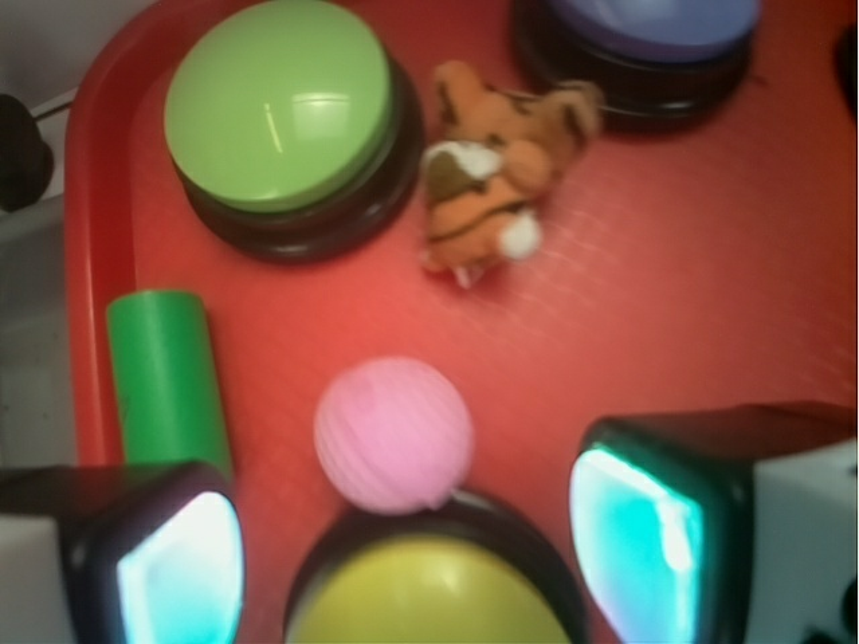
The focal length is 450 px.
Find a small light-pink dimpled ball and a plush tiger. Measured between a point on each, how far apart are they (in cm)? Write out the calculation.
Small light-pink dimpled ball: pixel (392, 434), depth ≈ 10.7 cm
Plush tiger: pixel (491, 176), depth ≈ 11.9 cm
Gap in the image plane ≈ 7.1 cm
Depth gap = 11.9 − 10.7 = 1.2 cm
Straight-line distance = √(gap in the image plane² + depth gap²) = √(7.1² + 1.2²) = 7.2 cm
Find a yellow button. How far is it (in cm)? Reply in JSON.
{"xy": [430, 592], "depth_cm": 10.0}
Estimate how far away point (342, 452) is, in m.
0.108
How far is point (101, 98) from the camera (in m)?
0.163
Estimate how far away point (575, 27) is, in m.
0.129
